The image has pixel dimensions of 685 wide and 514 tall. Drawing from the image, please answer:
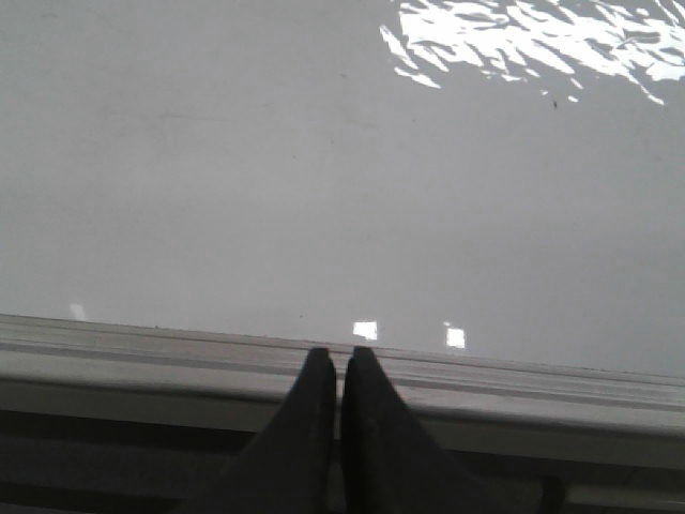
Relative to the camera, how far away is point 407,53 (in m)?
0.195

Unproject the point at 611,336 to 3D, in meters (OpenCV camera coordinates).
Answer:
(0.095, 0.036, 0.188)

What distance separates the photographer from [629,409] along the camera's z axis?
7.14 inches

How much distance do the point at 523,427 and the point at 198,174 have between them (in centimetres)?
14.1

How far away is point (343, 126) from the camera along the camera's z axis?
0.191 meters

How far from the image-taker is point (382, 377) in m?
0.098

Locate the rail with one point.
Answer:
(162, 347)

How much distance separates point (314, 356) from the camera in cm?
10.6

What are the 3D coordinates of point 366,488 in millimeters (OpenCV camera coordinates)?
(3, 32, 67)

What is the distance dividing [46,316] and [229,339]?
6.1cm

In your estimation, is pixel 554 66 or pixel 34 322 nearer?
pixel 34 322

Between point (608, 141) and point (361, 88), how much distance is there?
0.305 feet

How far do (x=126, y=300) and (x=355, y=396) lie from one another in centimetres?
11.8

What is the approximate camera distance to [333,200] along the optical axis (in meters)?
0.189

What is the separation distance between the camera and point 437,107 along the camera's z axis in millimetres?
194

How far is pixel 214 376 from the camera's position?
171mm
